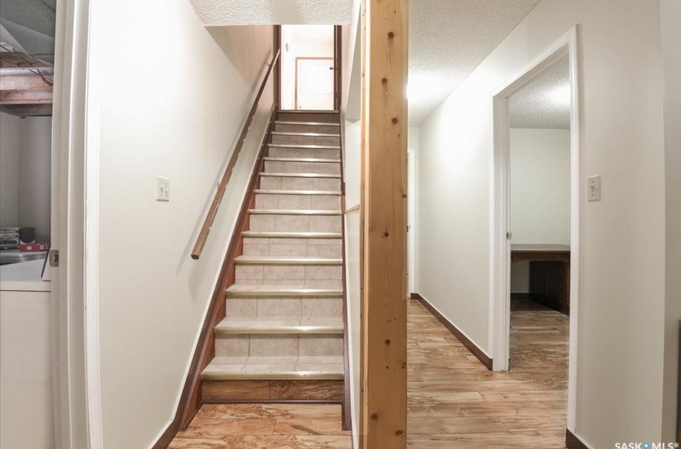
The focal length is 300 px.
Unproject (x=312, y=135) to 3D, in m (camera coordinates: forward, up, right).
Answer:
(3.70, 1.09, -0.35)

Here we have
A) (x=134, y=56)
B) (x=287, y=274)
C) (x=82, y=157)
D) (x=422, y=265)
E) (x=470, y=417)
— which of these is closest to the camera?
(x=82, y=157)

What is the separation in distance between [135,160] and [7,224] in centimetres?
43

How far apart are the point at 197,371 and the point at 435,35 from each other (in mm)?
2521

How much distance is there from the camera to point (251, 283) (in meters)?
2.28

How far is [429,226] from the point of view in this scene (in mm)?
3777

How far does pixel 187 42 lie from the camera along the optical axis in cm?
161

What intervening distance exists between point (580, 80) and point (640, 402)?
54.7 inches

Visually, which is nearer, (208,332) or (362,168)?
(362,168)

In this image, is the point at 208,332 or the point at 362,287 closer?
the point at 362,287

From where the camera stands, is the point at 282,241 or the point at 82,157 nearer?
the point at 82,157

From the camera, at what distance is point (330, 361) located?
1.86 m

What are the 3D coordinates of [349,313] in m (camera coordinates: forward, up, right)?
(1.84, -0.53, 0.06)

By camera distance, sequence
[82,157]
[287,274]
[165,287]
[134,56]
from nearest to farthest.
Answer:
1. [82,157]
2. [134,56]
3. [165,287]
4. [287,274]

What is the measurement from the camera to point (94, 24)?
0.99m

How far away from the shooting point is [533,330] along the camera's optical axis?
10.0 feet

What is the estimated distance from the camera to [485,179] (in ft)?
7.73

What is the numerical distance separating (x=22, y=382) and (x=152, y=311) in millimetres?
421

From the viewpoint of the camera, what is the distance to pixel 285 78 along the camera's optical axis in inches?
214

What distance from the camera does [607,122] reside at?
4.29ft

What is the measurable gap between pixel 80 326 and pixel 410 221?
3.78 m

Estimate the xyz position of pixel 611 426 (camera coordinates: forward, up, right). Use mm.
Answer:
(1271, -845, 1133)

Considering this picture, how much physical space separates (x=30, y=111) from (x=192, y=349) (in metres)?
1.31
